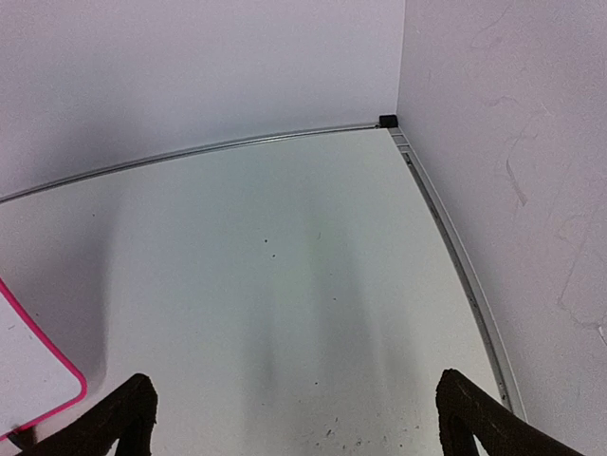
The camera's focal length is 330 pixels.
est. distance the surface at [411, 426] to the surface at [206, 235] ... 0.304 m
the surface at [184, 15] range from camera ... 0.369 m
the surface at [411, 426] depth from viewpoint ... 0.229 m
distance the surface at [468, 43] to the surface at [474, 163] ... 0.136 m
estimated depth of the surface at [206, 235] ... 0.387 m
